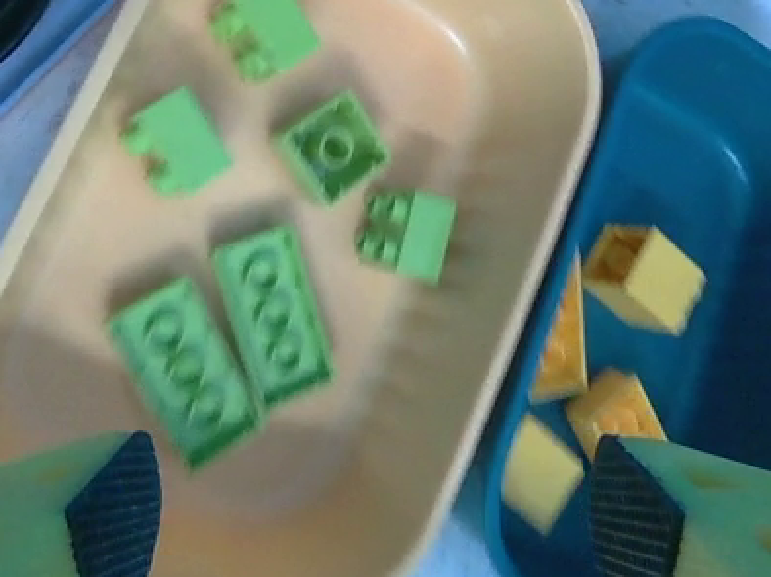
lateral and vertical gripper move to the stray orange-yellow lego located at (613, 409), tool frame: right 107 mm, then down 168 mm
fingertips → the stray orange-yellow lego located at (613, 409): 278 mm
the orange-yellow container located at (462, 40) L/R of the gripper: right
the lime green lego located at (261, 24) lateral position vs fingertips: left 40 mm
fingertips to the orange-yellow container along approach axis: 251 mm
